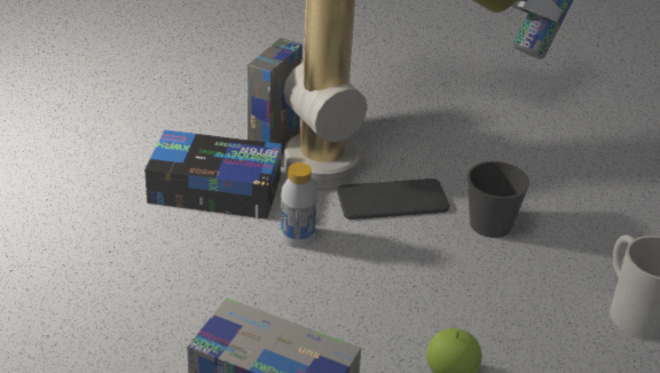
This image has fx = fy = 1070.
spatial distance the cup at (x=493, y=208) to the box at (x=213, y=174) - 1.3 ft
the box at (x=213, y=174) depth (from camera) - 4.8 ft
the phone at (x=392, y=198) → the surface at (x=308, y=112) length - 0.6 ft
